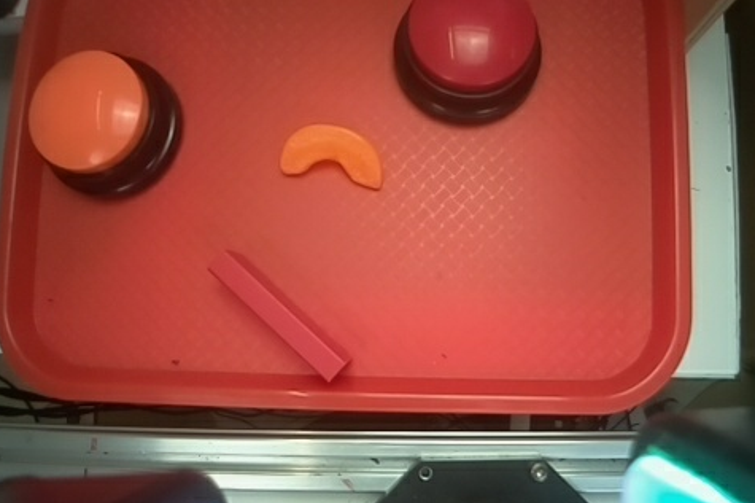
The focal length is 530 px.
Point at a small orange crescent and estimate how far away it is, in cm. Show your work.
Pixel: (332, 155)
Endpoints: (283, 145), (381, 162)
Size in the image = √((381 - 283)² + (162 - 145)²) = 99 px
Physical size ≈ 6.0 cm
Distance from the camera = focal length · physical size / size in the image = 530 · 6.0 / 99 = 32.1 cm
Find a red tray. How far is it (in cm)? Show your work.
Pixel: (588, 320)
Endpoints: (3, 169), (687, 169)
Size in the image = 687 - 3 = 684 px
Physical size ≈ 41.8 cm
Distance from the camera = focal length · physical size / size in the image = 530 · 41.8 / 684 = 32.4 cm
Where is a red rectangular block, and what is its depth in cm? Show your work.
Pixel: (277, 314)
Endpoints: (220, 257), (340, 370)
Size in the image = √((340 - 220)² + (370 - 257)²) = 165 px
Physical size ≈ 9.5 cm
Distance from the camera = focal length · physical size / size in the image = 530 · 9.5 / 165 = 30.5 cm
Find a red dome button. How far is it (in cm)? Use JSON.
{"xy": [466, 40], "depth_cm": 28.9}
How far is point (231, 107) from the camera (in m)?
0.32
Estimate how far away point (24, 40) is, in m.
0.31
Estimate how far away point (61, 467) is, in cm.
30.4
